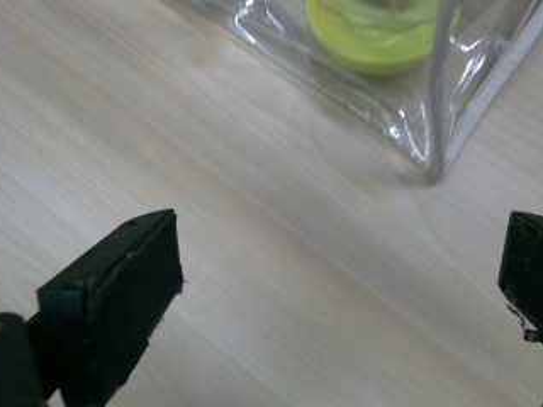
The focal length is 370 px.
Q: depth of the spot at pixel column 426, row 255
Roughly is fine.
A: approximately 220 mm
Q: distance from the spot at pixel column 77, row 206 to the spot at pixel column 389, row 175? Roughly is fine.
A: approximately 201 mm
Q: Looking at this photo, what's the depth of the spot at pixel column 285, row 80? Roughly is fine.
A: approximately 247 mm
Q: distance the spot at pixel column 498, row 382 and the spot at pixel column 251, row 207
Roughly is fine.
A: approximately 182 mm
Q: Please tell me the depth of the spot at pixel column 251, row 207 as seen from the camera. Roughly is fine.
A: approximately 236 mm
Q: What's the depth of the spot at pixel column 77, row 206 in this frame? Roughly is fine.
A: approximately 248 mm
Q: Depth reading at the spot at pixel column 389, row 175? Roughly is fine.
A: approximately 230 mm
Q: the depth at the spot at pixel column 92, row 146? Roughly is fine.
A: approximately 253 mm
